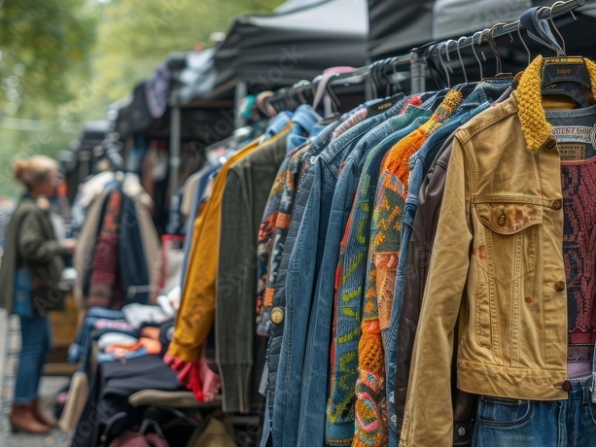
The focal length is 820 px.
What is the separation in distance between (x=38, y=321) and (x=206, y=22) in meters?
11.8

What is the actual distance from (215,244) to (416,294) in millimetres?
1531

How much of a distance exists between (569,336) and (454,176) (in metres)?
0.59

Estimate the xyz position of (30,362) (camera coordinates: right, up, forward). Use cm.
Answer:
(-211, -110, 653)

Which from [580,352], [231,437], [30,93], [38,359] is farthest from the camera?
[30,93]

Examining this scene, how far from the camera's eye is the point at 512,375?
2.26 metres

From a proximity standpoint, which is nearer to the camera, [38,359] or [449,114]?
[449,114]

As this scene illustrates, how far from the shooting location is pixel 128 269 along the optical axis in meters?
6.53

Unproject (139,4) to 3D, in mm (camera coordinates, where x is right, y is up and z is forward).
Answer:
(-3699, 5118, 19233)

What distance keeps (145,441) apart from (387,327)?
2056mm

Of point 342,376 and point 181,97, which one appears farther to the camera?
point 181,97

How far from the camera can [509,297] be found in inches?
90.4

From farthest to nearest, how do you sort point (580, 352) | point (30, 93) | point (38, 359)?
point (30, 93)
point (38, 359)
point (580, 352)

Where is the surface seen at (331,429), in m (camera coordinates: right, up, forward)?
(0.11, -0.66, 2.67)

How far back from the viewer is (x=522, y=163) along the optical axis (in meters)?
2.34

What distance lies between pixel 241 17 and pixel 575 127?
3372mm

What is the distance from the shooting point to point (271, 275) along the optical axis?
3.13 meters

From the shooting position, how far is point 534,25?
2475mm

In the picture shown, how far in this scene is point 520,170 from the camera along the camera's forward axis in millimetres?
2335

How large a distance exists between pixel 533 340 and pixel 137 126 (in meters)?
6.71

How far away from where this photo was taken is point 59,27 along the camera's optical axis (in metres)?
13.4

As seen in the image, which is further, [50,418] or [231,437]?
[50,418]

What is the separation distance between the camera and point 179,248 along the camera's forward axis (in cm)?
690
